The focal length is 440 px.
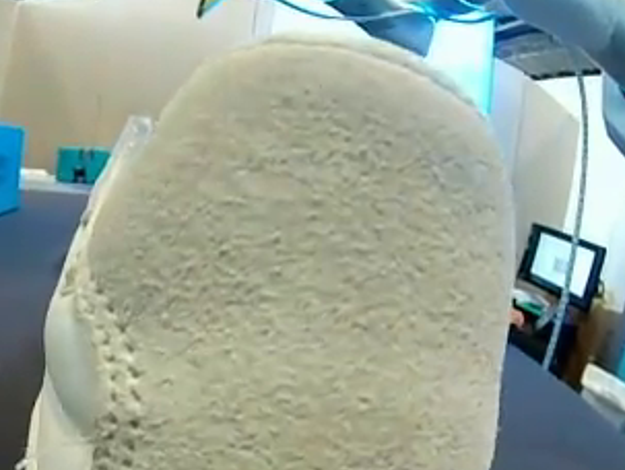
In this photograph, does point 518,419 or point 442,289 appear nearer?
point 442,289

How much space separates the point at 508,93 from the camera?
239.3cm

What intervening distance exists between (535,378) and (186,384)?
405mm

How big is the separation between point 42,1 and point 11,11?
213 millimetres

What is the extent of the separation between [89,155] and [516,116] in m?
2.371

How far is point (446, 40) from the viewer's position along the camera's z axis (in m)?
1.763

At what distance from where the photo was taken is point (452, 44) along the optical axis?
1.755 metres

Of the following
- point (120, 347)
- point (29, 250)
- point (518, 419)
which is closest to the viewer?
point (120, 347)

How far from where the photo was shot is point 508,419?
258 mm

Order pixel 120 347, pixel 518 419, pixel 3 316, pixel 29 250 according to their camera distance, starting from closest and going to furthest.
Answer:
pixel 120 347 < pixel 3 316 < pixel 518 419 < pixel 29 250

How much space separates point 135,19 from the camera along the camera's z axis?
2173mm

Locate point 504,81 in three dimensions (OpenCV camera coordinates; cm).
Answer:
(121.3, -96.9, 238.3)

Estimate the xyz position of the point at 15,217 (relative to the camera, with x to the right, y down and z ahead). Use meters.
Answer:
(-0.419, -0.044, 0.526)

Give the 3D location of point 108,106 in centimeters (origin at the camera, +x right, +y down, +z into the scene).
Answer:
(-108.8, -78.0, 221.4)

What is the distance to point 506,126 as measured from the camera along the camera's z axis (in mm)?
2418

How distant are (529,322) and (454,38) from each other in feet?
4.451

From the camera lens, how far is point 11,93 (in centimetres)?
211.7

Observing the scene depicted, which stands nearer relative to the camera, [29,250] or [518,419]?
[518,419]

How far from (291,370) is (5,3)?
305.5cm

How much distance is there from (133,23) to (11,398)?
2559 mm

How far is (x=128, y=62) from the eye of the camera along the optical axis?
219.9 centimetres

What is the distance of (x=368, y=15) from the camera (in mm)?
693

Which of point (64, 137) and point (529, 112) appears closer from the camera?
point (64, 137)
